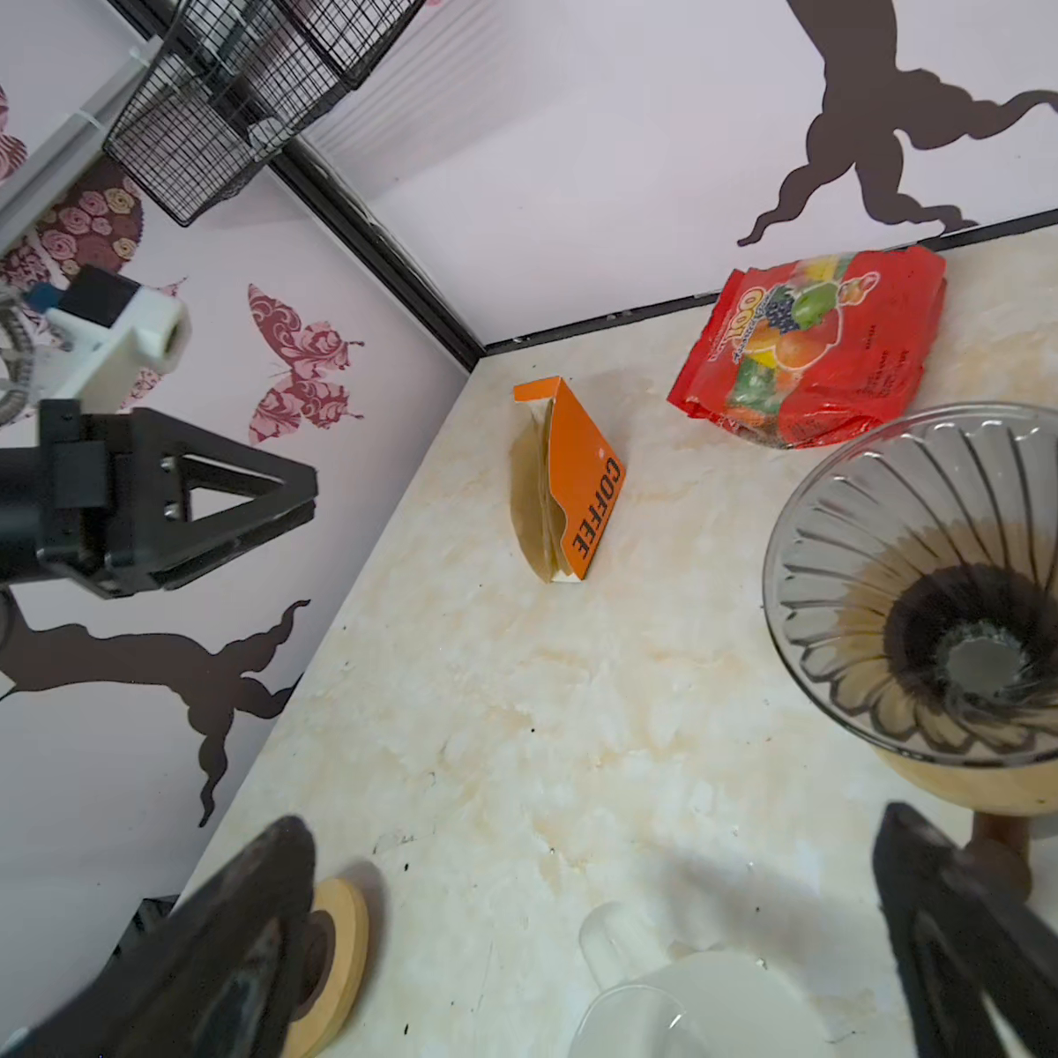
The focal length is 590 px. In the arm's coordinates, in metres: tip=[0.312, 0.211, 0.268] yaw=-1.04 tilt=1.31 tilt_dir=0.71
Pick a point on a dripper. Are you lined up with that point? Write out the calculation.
Dripper: pixel (987, 587)
Spot straight below the gripper: (933, 1015)
Offset right in the picture ≈ 0.082 m
Offset up in the picture ≈ 0.102 m
Picture right, in the arm's axes = (cos(yaw), sin(yaw)) = (cos(-1.04), sin(-1.04)) = (0.506, -0.862)
Picture up, in the arm's axes = (-sin(yaw), cos(yaw)) = (0.862, 0.506)
Move = offset right × picture right + offset up × picture up = 0.082 × (0.506, -0.862) + 0.102 × (0.862, 0.506) = (0.129, -0.019) m
Target = tip + move = (0.312, 0.211) + (0.129, -0.019) = (0.441, 0.192) m
Distance to move = √(0.129² + (-0.019)²) = 0.130 m
Lined up (within 0.02 m)? 0.130 ≥ 0.02, so no
